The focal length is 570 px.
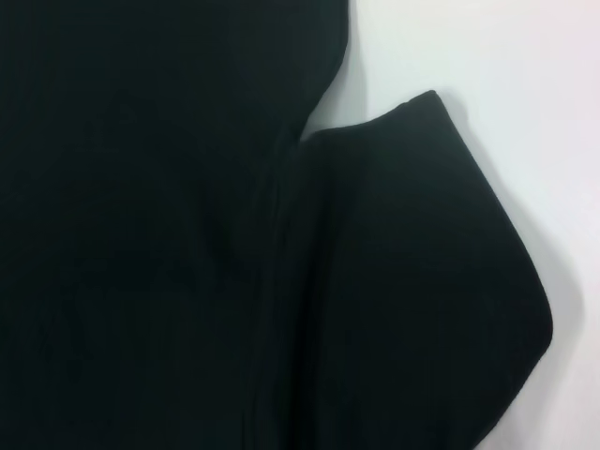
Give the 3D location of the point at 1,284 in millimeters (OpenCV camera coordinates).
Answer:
(-143, 27, 269)

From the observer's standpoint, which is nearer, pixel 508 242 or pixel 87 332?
pixel 508 242

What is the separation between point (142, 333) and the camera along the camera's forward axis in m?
0.24

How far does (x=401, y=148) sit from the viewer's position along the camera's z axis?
235 millimetres

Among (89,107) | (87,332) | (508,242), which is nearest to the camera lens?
(508,242)

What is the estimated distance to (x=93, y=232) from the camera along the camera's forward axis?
0.27 metres

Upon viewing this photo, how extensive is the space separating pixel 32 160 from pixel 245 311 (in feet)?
0.48

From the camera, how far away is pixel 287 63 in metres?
0.27

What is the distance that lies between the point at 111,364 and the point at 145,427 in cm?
3.1

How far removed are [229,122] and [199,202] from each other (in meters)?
0.04

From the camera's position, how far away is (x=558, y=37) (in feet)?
0.75

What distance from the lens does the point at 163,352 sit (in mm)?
238

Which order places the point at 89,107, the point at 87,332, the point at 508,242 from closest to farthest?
1. the point at 508,242
2. the point at 87,332
3. the point at 89,107

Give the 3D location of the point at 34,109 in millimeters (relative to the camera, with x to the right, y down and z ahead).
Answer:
(-147, -63, 310)

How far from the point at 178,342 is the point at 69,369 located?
0.170 feet

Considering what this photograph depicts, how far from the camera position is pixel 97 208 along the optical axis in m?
0.27

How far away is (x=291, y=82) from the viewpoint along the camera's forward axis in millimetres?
264

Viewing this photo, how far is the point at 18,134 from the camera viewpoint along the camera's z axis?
306 millimetres

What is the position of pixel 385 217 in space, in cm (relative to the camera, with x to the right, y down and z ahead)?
(3.2, -0.4, 22.8)

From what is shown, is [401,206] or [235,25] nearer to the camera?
[401,206]

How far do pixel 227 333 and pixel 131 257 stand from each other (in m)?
0.06

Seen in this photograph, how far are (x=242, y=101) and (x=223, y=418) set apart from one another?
0.14 metres

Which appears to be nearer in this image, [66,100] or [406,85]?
[406,85]
